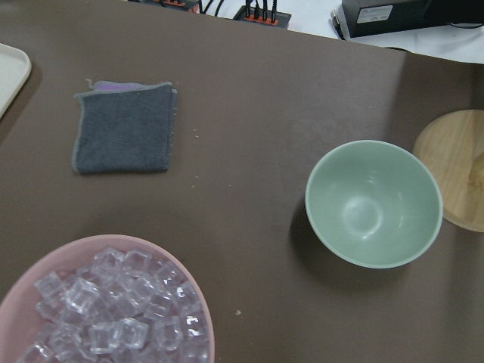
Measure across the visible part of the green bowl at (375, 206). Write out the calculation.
Real size ≈ 13.3 cm
Edge pixels: (311, 173), (436, 235)
Size in the image = √((436 − 311)² + (235 − 173)²) = 140 px
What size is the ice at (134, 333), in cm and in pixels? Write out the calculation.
Real size ≈ 2.6 cm
Edge pixels: (119, 333), (147, 333)
Size in the image = 147 − 119 = 28 px
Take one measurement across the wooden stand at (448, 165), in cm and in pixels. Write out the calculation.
Real size ≈ 13.1 cm
Edge pixels: (448, 113), (448, 220)
Size in the image = 220 − 113 = 107 px
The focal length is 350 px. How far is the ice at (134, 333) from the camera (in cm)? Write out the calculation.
Distance from the camera = focal length × real size / size in the image = 350 × 2.6 / 28 = 32.5 cm
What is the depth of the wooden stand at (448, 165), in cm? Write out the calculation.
Distance from the camera = focal length × real size / size in the image = 350 × 13.1 / 107 = 42.9 cm
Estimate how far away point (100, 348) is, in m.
0.330
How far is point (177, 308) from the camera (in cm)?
32.4
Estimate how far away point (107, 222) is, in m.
0.425
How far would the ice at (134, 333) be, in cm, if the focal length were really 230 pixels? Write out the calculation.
Distance from the camera = focal length × real size / size in the image = 230 × 2.6 / 28 = 21.4 cm
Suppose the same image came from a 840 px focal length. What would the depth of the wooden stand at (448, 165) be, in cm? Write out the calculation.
Distance from the camera = focal length × real size / size in the image = 840 × 13.1 / 107 = 102.8 cm
